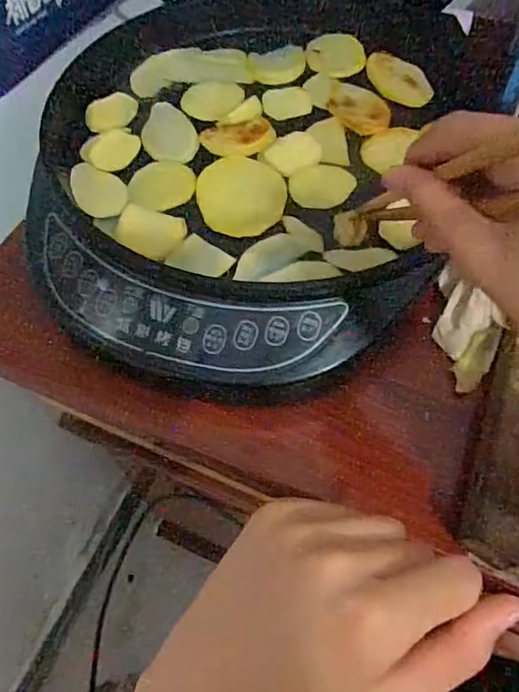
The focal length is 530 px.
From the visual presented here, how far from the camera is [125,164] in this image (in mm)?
387

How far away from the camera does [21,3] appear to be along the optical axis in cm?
40.4

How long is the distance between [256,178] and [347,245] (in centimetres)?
8.4

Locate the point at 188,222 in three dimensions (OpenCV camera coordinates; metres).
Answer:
(-0.048, -0.083, 0.360)

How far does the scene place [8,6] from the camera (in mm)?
396

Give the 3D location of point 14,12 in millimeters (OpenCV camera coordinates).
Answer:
(-185, -251, 402)

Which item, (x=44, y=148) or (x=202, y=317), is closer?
(x=202, y=317)

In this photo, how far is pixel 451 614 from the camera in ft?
0.58

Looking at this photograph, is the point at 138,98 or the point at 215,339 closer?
the point at 215,339

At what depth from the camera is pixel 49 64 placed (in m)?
0.45

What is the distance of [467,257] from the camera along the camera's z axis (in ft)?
0.65

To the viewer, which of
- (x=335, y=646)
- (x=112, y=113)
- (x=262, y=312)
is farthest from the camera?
(x=112, y=113)

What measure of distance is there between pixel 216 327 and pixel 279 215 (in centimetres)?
10.3

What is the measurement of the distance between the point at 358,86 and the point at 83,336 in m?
0.29

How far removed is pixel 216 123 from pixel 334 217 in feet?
0.41

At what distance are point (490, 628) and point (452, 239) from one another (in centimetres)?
13.8

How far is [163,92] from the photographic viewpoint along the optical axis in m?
0.43

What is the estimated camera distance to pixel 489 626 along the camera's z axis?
0.598 ft

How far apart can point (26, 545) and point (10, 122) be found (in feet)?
1.99

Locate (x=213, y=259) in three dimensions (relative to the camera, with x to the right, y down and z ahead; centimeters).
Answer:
(-3.0, -5.6, 34.4)

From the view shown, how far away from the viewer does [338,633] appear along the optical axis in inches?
6.43

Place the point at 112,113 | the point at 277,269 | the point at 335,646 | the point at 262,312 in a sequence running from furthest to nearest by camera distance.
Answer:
the point at 112,113 > the point at 277,269 > the point at 262,312 > the point at 335,646

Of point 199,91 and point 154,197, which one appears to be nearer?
point 154,197
